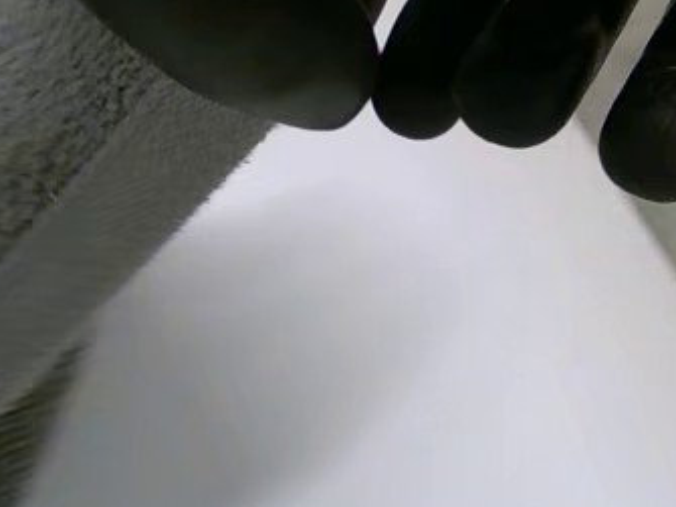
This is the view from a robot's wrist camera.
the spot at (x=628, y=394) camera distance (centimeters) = 46.6
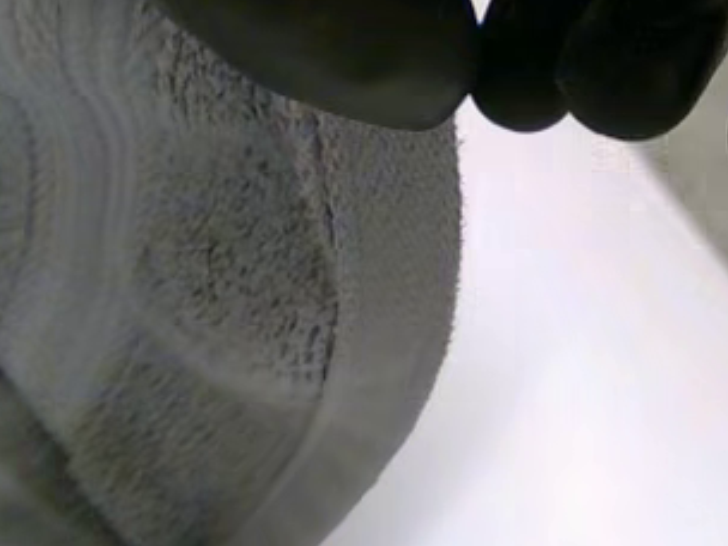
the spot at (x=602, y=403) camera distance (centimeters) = 45.4
